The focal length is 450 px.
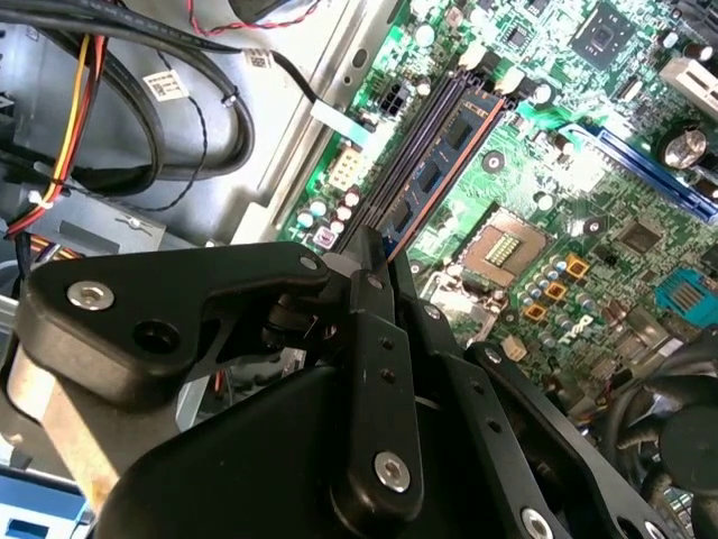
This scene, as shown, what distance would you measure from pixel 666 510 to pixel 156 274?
26.5 cm

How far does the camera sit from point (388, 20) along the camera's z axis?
208mm

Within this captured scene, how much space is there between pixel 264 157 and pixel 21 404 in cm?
19.4

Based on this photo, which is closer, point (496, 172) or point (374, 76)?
point (374, 76)

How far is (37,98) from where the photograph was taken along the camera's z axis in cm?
22.3

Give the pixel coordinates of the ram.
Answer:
[440, 156]

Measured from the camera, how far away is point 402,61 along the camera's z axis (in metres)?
0.208

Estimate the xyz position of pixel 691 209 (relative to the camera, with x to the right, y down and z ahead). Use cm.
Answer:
(18.3, -3.2, 24.0)

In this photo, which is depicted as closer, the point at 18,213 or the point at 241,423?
the point at 241,423

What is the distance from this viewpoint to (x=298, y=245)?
0.117 m

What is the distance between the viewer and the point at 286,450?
0.218ft

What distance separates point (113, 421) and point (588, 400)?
0.987ft

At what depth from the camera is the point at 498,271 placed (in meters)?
0.267

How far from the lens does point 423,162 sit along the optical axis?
0.742 feet

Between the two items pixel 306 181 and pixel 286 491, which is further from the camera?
pixel 306 181

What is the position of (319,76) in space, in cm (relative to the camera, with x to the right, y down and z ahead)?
(-2.0, -9.7, 22.4)

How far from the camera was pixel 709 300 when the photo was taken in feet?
0.815

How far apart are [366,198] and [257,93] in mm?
78
